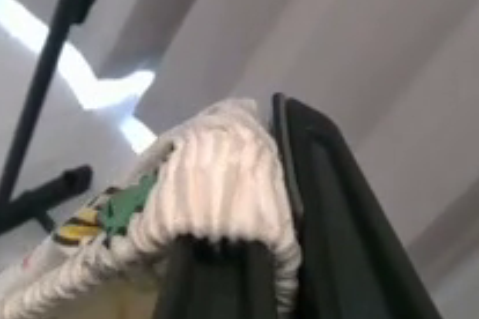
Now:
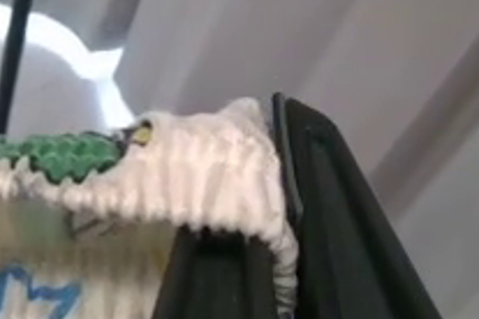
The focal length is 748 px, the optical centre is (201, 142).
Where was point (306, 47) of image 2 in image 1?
[344, 109]
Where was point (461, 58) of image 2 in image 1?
out of view
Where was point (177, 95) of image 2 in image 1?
hidden
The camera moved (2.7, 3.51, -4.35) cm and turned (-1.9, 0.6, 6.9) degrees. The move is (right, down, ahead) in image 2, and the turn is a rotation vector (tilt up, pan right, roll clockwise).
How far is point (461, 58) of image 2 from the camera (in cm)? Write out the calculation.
Same point in image 1: out of view, so can't triangulate
Depth by eye ≈ 98.4 cm
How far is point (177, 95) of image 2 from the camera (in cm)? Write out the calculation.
Same point in image 1: hidden, so can't triangulate
Depth by eye ≈ 132.5 cm
